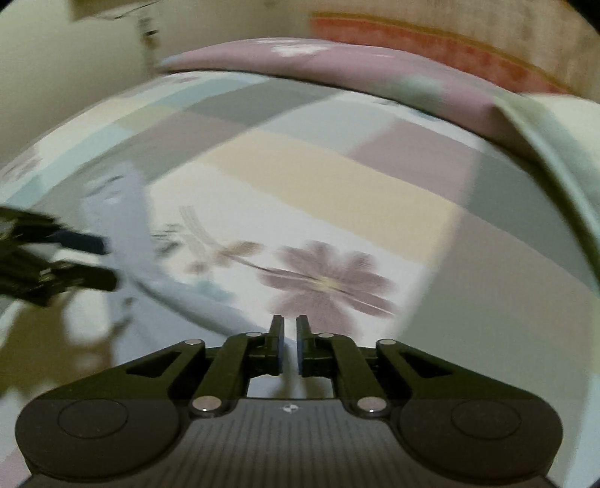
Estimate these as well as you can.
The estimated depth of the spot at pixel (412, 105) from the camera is 20 in.
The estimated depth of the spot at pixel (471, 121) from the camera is 18 in.
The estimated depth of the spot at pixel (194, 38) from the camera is 55 in.
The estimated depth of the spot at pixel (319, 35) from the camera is 72 in.
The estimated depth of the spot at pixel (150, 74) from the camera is 52 in.
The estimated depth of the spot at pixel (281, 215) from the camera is 11 in.
